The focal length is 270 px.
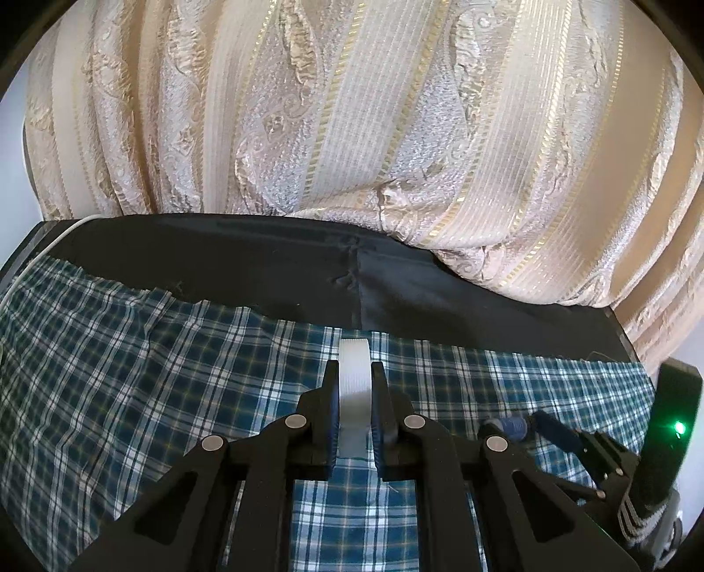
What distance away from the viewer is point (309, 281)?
0.244 m

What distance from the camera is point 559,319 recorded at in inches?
11.93

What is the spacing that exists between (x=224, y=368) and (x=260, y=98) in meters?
0.249

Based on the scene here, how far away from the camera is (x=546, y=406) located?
7.77 inches

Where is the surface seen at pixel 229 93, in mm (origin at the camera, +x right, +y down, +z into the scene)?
(-128, -212, 198)

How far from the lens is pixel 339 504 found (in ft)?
0.408

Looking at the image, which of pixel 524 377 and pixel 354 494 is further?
pixel 524 377

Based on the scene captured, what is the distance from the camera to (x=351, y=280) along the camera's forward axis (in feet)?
0.841

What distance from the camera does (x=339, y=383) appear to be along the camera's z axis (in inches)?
3.99

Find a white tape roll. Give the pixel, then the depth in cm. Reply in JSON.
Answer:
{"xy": [353, 374], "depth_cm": 10.2}

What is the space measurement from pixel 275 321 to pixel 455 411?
15.5 cm

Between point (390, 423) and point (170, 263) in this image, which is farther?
point (170, 263)

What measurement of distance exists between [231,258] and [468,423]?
0.831 ft

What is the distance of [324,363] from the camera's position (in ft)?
0.627

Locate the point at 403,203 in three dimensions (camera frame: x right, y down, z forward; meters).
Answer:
(0.056, -0.104, 0.280)

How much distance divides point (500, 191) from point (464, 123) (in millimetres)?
91

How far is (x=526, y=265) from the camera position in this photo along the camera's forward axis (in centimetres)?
29.1

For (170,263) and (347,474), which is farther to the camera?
(170,263)
